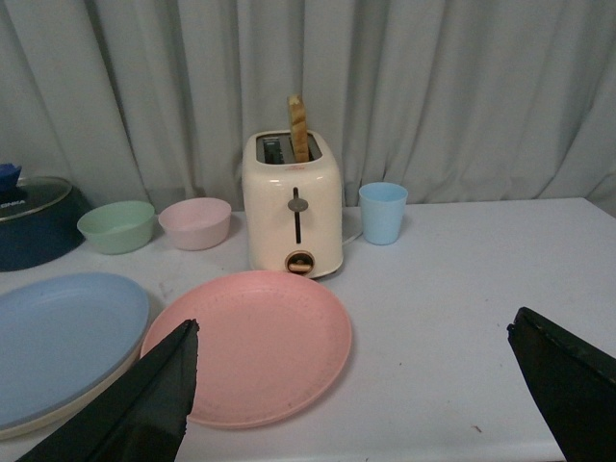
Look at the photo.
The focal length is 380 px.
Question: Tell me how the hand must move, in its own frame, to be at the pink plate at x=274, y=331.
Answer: left 5.0 centimetres; down 26.3 centimetres; forward 26.8 centimetres

